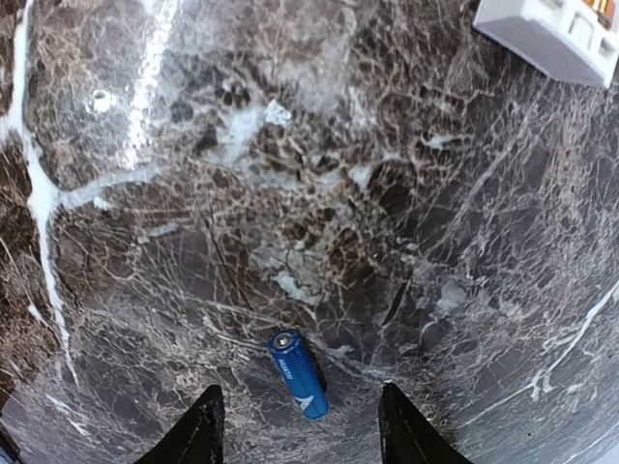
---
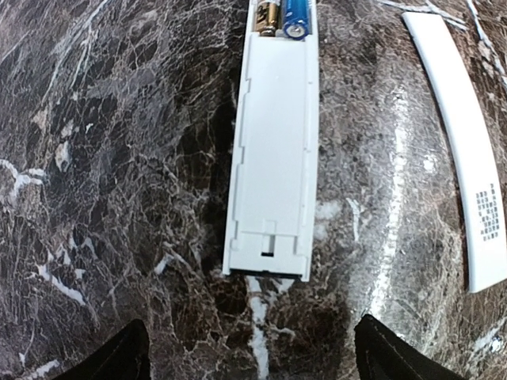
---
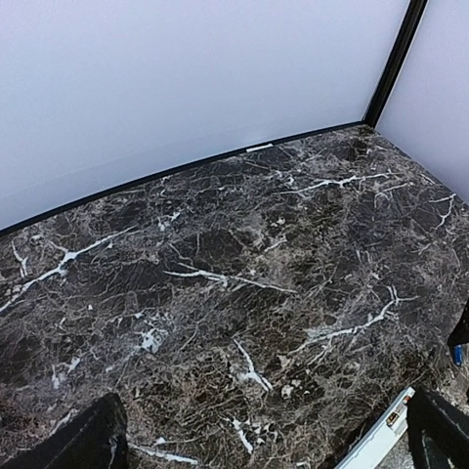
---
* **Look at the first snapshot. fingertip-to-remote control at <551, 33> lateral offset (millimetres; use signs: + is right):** +46
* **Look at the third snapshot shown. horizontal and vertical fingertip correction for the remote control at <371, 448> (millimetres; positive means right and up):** [+111, -226]
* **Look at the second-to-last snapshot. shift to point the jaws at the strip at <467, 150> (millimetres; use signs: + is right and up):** [+103, +64]
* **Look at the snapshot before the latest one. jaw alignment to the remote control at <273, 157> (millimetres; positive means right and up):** [+6, +61]
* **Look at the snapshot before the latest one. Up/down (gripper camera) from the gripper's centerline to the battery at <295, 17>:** up
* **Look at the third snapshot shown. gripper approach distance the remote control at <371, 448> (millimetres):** 108
